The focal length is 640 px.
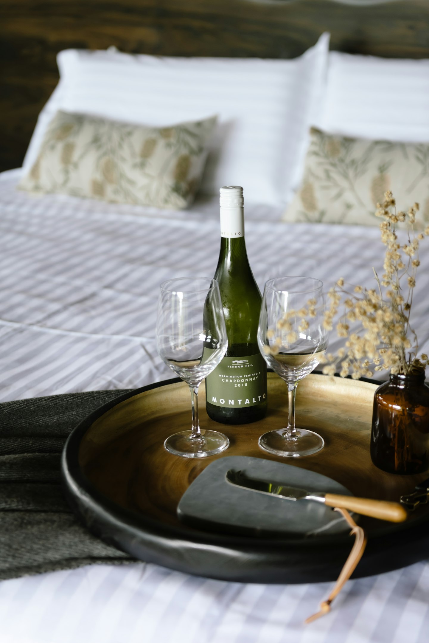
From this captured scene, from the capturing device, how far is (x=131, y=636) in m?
0.58

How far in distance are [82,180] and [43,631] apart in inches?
73.7

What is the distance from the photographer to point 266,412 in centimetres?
91

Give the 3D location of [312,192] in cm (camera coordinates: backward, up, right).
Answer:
(-197, 40, 30)

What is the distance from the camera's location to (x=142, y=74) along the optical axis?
240cm

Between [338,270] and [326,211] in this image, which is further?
[326,211]

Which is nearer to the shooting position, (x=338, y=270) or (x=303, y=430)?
(x=303, y=430)

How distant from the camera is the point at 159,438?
2.82 ft

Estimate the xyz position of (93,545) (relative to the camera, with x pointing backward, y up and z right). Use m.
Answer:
(-0.65, -0.23, -0.12)

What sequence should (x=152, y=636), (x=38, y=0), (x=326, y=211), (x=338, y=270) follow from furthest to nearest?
(x=38, y=0) → (x=326, y=211) → (x=338, y=270) → (x=152, y=636)

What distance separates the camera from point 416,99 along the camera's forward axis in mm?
2004

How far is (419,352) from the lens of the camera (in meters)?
1.17

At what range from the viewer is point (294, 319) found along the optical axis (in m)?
0.80

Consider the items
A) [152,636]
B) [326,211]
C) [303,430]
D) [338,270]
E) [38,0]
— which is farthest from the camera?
[38,0]

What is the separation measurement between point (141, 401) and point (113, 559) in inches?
11.9

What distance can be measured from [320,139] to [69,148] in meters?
0.90

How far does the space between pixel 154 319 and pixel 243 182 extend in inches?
41.2

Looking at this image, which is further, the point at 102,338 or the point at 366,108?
the point at 366,108

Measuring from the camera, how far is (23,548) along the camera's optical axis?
2.13 feet

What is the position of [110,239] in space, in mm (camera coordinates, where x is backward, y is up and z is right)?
(-1898, 243, -310)

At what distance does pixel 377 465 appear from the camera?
0.76 m

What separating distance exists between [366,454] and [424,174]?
1.26 metres
